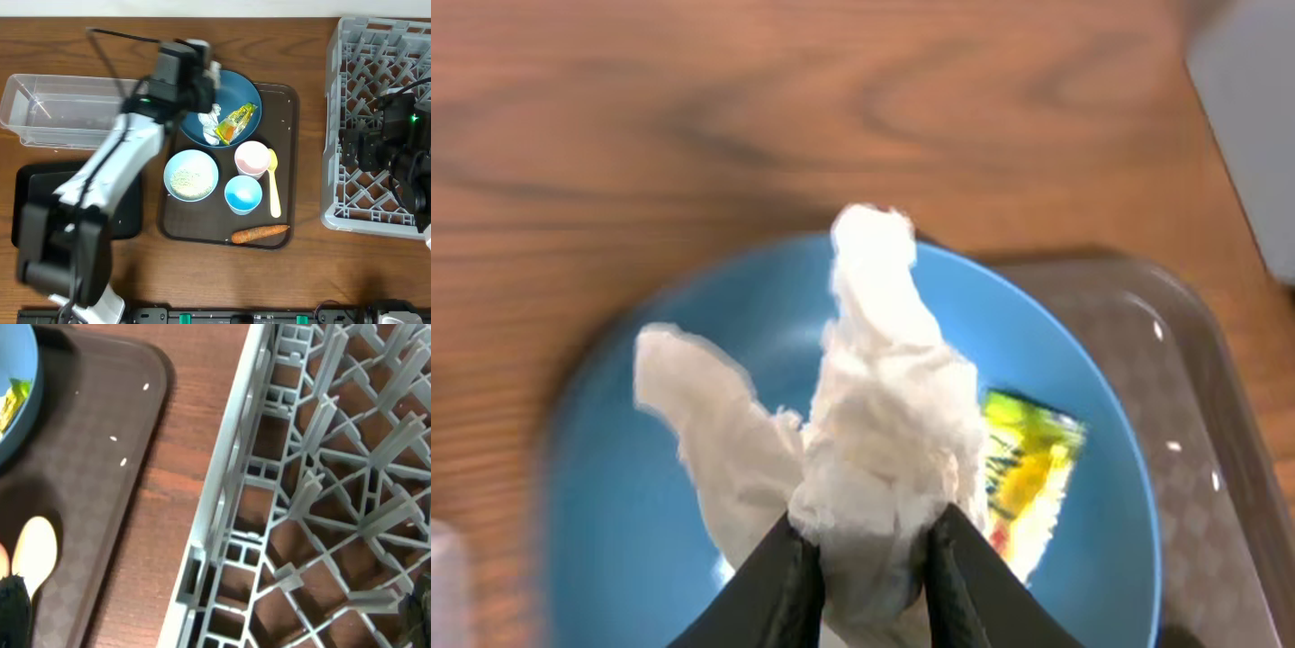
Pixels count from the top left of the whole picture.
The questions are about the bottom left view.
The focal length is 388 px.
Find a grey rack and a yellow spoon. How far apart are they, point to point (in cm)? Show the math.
Grey rack: pixel (406, 433), depth: about 23.5 cm
Yellow spoon: pixel (30, 551), depth: about 29.6 cm
Gap across the image: about 27.3 cm
Depth gap = 29.6 - 23.5 = 6.1 cm
Total distance = sqrt(gap across the image^2 + depth gap^2) = sqrt(27.3^2 + 6.1^2) = 28.0 cm
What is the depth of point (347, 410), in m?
0.327
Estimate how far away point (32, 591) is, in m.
0.289
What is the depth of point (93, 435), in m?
0.339
